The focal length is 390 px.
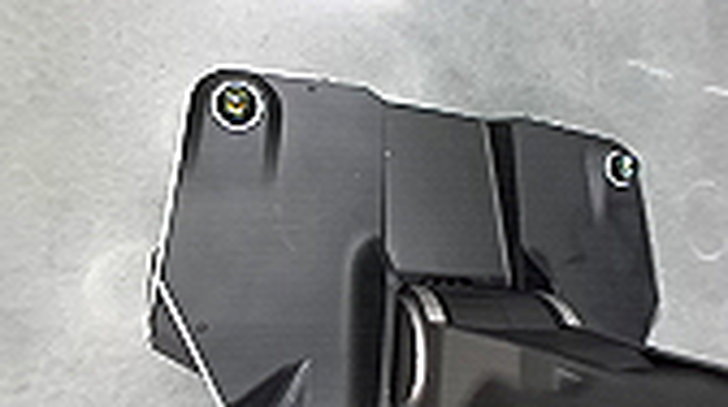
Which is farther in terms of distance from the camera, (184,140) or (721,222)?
(721,222)

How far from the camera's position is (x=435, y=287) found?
0.382 metres

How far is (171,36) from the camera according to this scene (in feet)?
2.317

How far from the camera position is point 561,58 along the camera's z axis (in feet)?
3.188

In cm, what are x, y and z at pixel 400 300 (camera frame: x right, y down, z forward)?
(3.5, 9.3, 37.3)

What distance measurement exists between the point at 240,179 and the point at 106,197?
382mm

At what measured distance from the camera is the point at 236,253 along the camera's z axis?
402mm

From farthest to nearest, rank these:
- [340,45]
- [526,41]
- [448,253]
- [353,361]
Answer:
[526,41] → [340,45] → [448,253] → [353,361]

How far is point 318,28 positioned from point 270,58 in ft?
0.395

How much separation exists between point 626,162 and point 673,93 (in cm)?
72.3

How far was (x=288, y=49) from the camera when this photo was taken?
767mm

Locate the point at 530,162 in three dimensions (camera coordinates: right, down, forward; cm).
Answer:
(23.1, -5.7, 54.4)

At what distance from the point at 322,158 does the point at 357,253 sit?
115 millimetres

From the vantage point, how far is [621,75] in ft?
3.365

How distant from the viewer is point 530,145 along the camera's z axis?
21.76 inches

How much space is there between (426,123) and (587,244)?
276 millimetres

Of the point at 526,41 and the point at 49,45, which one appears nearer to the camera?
the point at 49,45

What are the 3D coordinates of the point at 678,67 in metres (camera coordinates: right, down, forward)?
(0.870, -0.379, 1.088)

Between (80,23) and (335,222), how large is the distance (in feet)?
1.984

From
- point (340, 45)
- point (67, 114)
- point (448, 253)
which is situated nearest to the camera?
point (448, 253)

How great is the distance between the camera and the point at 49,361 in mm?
619

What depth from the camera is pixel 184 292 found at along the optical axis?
38.3cm

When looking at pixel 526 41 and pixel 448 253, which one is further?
pixel 526 41
